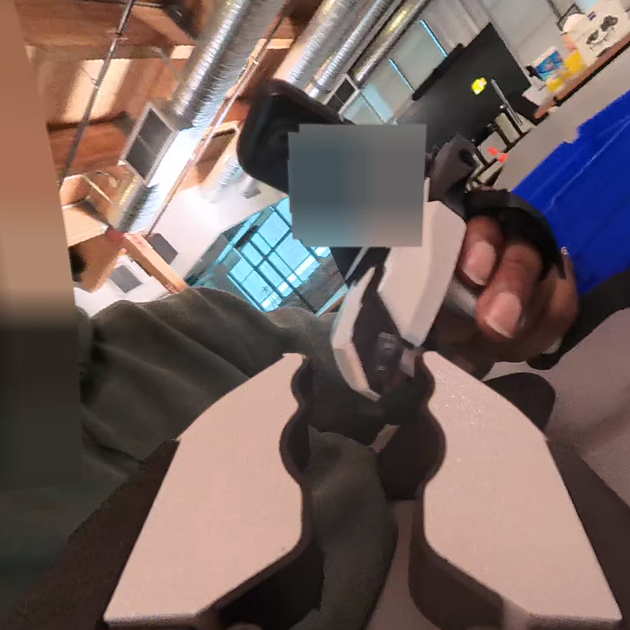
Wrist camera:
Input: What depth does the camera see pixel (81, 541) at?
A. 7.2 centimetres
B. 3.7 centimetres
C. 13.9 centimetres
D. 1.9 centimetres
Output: A
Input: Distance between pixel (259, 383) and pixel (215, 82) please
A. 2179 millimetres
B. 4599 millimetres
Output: B
